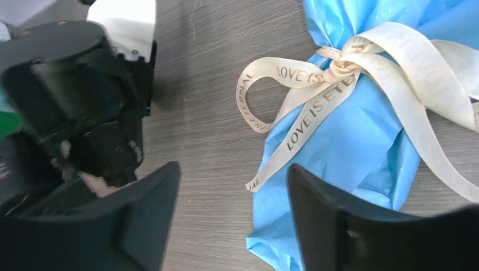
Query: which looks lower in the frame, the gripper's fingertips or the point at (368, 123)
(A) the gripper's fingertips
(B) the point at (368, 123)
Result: A
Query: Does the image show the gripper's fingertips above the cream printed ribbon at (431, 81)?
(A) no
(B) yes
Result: A
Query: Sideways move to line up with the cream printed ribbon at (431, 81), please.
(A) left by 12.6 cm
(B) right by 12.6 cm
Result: B
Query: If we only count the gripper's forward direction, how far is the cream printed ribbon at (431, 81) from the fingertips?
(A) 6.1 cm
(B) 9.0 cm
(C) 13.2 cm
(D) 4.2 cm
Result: D
